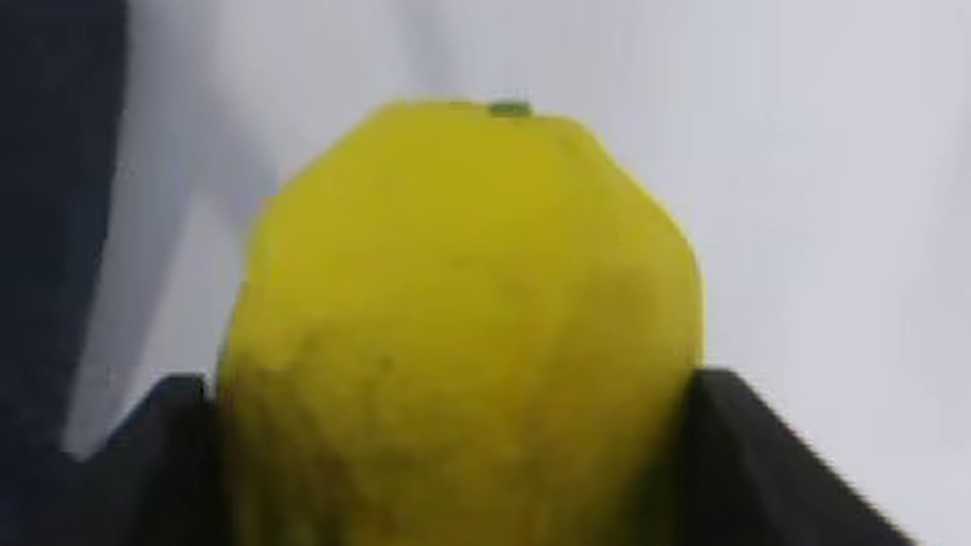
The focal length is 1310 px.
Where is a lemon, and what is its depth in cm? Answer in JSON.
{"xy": [458, 365], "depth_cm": 10.2}
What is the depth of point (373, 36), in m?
0.29
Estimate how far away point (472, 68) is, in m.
0.29
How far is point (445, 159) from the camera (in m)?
0.11
